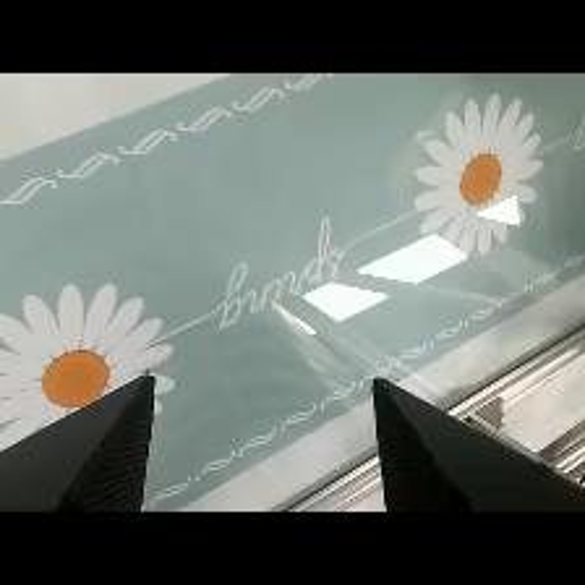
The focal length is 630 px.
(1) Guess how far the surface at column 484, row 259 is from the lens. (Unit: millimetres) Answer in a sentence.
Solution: The surface at column 484, row 259 is at a depth of 498 millimetres.
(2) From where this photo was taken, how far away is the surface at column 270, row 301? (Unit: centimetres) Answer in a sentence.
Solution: Measured from the camera, the surface at column 270, row 301 is 41.6 centimetres away.
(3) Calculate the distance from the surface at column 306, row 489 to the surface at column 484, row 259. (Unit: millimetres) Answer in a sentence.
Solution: The vector from the surface at column 306, row 489 to the surface at column 484, row 259 has a length of 229 millimetres.
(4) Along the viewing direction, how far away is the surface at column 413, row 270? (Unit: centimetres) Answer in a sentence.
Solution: Along the camera's viewing axis, the surface at column 413, row 270 is 46.6 centimetres out.
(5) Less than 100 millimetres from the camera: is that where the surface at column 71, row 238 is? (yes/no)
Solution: No
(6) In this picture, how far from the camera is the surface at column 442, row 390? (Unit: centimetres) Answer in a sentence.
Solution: The depth of the surface at column 442, row 390 is 52.4 centimetres.
